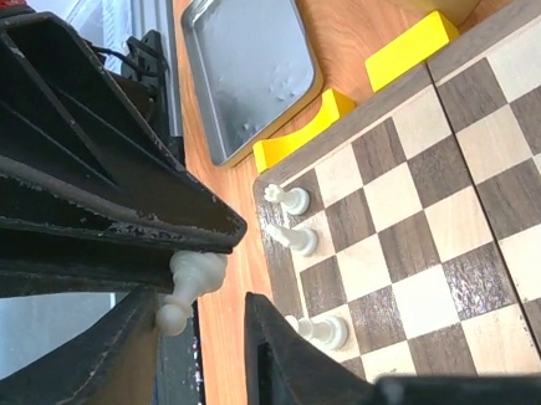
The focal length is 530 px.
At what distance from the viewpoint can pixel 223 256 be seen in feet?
0.498

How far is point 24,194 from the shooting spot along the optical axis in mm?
106

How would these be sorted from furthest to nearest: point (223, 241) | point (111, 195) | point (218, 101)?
point (218, 101) > point (223, 241) > point (111, 195)

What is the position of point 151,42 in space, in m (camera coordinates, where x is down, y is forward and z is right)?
(-0.174, 0.584, -0.131)

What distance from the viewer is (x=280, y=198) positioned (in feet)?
1.100

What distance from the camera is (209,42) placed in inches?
20.35

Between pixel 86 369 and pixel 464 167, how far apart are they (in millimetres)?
237

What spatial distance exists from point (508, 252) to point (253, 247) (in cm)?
20.0

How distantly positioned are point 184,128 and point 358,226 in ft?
0.841

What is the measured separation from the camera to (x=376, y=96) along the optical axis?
0.328 metres

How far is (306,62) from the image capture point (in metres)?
0.410

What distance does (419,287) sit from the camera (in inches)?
11.02

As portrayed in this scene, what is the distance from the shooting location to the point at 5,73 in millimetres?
125

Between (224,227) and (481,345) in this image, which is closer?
(224,227)

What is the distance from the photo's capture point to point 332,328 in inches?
11.83

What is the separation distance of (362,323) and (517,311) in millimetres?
82

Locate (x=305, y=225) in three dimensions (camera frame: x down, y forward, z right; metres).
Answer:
(0.015, 0.345, 0.022)

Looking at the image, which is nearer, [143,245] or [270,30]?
[143,245]

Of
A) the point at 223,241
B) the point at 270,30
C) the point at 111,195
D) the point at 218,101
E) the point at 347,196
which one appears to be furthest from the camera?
the point at 218,101

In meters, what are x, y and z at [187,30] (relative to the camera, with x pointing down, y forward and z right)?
(-0.171, 0.538, -0.084)

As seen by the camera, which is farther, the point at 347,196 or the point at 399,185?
the point at 347,196

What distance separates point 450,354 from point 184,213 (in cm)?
17.6

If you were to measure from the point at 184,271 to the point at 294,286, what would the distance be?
203mm
